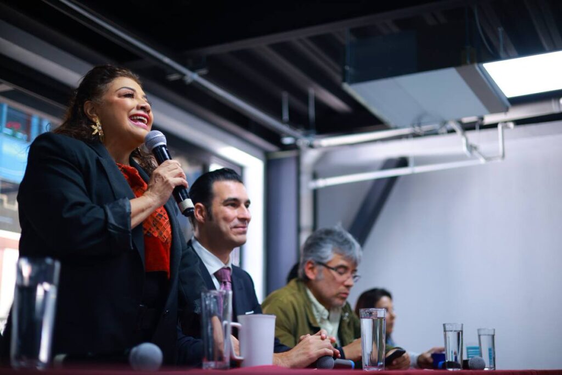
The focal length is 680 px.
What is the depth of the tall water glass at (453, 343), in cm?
218.9
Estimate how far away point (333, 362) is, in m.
1.876
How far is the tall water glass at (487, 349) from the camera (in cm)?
256.8
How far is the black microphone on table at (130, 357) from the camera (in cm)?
113.8
